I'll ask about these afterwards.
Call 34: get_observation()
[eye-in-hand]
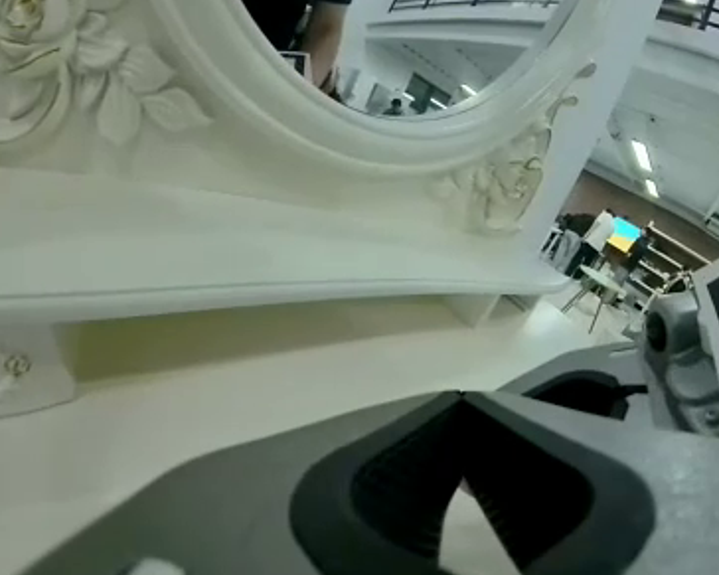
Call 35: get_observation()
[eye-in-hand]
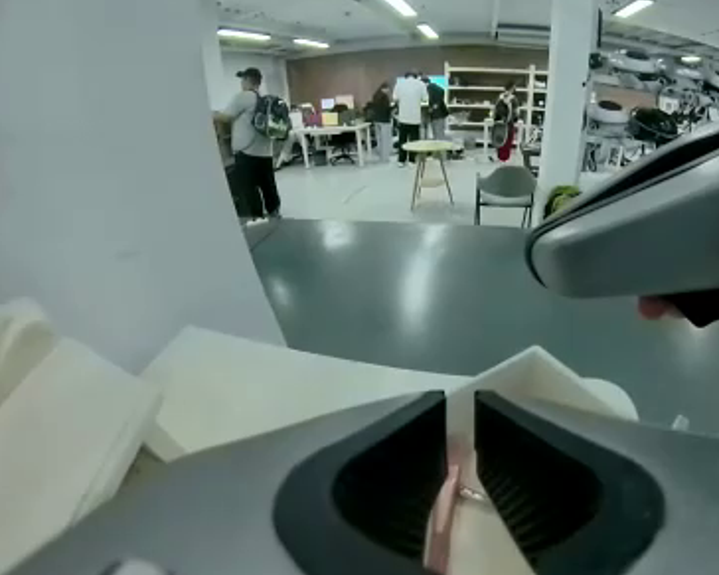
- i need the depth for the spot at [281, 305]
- 1.719 metres
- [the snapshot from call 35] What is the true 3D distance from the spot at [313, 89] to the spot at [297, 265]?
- 4.067 metres
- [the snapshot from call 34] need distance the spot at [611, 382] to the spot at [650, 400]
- 0.022 metres
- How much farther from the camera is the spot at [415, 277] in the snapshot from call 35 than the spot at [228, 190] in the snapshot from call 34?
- 1.469 metres
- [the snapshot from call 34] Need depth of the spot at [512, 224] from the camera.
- 0.430 metres
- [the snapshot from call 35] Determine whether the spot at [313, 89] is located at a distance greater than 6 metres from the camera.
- no
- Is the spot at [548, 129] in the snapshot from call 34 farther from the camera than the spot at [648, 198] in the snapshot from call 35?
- yes
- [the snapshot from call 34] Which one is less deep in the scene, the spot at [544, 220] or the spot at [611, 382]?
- the spot at [611, 382]
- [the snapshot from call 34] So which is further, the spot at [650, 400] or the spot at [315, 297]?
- the spot at [315, 297]
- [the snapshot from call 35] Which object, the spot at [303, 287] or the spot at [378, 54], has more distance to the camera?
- the spot at [378, 54]
